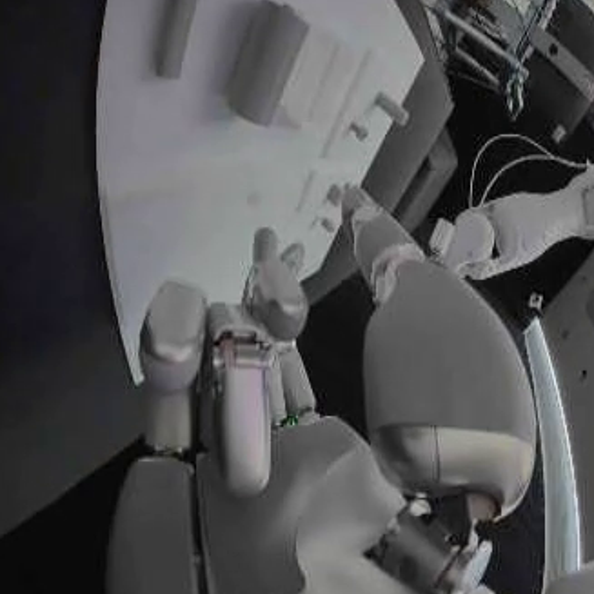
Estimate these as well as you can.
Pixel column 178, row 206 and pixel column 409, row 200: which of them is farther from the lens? pixel column 409, row 200
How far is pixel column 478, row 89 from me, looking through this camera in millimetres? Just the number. 1938
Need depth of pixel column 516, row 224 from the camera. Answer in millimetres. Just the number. 292
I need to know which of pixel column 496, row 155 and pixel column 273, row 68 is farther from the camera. pixel column 496, row 155
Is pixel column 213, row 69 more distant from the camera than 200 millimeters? no
